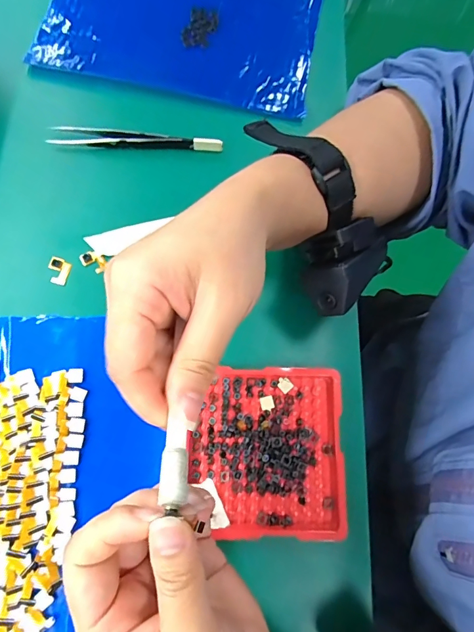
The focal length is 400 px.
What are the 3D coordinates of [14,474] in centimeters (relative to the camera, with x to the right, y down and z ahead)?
(-13.4, 9.5, 23.9)

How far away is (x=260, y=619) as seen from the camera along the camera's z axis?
0.18m

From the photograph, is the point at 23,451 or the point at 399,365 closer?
the point at 23,451

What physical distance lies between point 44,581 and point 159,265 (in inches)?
7.87

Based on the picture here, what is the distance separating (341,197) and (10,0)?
459 mm

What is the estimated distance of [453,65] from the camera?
0.807 feet

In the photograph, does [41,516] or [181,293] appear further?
[41,516]

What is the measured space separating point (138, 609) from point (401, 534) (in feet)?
0.70

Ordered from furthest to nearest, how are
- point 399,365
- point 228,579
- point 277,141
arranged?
point 399,365, point 277,141, point 228,579

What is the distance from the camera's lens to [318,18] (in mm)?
342

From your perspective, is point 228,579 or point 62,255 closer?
point 228,579

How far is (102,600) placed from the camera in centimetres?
15.1

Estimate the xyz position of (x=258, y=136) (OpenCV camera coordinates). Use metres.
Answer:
(0.013, -0.103, 0.229)

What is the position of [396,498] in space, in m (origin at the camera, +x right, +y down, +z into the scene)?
(0.120, 0.137, 0.299)

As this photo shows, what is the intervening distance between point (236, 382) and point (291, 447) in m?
0.05

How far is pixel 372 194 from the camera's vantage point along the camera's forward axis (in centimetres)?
24.2

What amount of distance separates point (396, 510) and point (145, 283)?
26.1cm

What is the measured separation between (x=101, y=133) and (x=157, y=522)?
0.27 meters

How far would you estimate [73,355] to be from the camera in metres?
0.26

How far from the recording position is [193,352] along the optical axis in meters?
0.17

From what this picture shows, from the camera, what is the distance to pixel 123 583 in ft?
0.54

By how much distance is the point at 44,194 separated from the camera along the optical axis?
0.29 m

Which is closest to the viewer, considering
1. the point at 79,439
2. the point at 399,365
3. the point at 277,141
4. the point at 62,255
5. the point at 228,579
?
the point at 228,579
